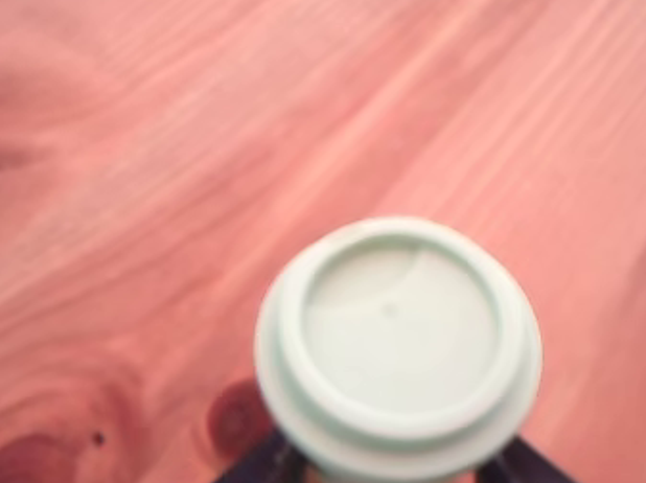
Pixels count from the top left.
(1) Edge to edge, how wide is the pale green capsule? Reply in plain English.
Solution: That'd be about 3.5 cm.
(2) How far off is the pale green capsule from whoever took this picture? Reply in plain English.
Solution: The pale green capsule sits about 10.8 cm away.
